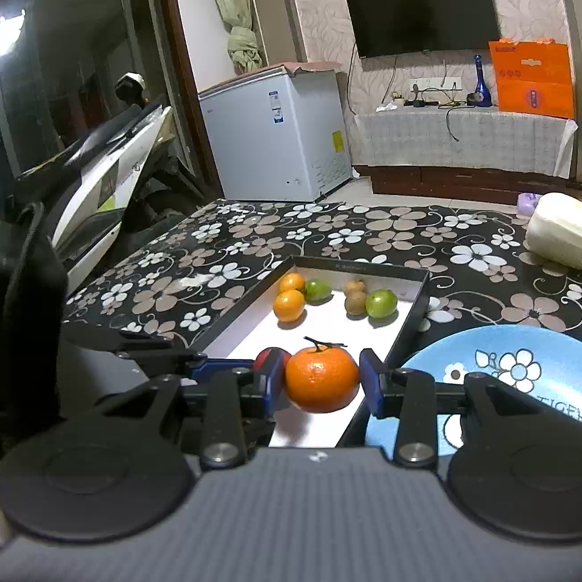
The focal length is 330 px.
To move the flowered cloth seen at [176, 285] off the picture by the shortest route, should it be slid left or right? left
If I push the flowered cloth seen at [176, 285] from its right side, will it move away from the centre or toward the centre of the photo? away from the centre
